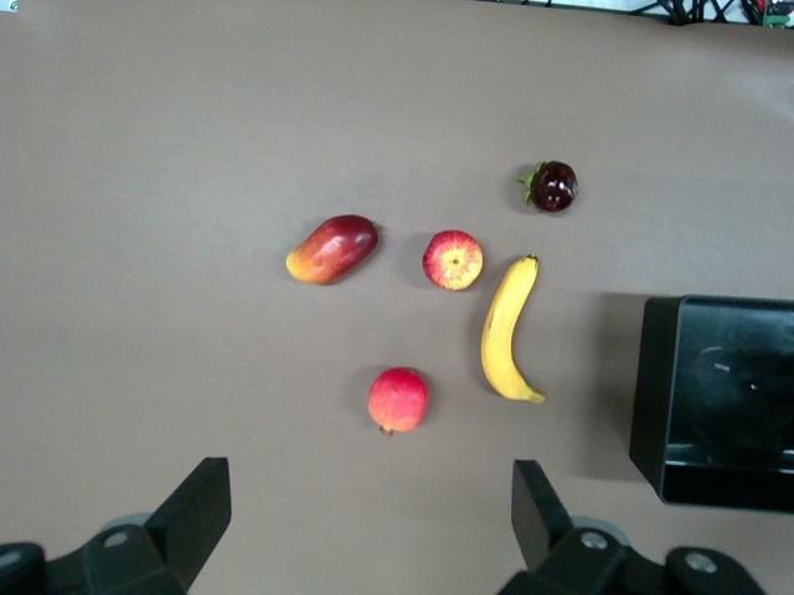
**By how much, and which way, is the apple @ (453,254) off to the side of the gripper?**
0.071 metres right.

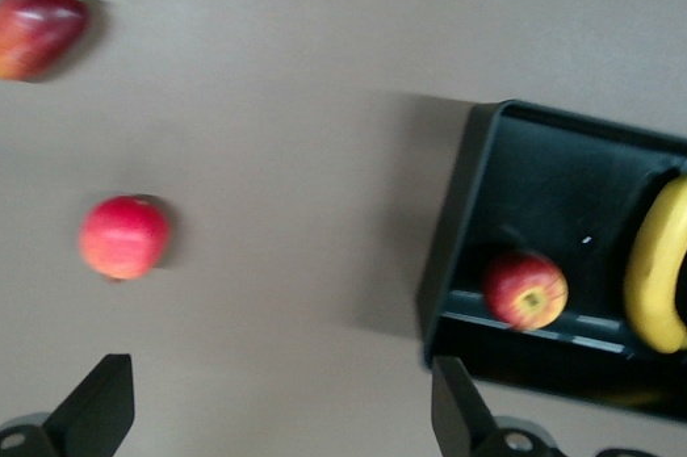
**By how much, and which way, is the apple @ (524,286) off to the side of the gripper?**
0.200 metres right.

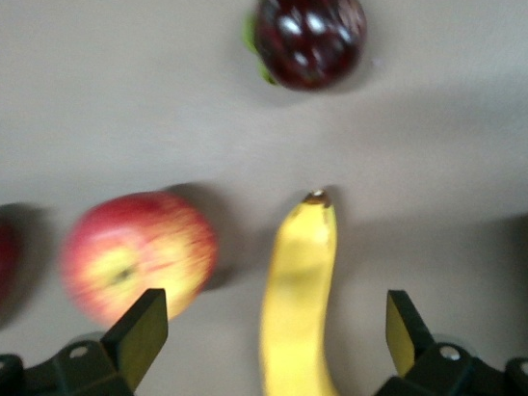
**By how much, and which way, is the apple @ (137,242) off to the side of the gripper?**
0.069 metres left.

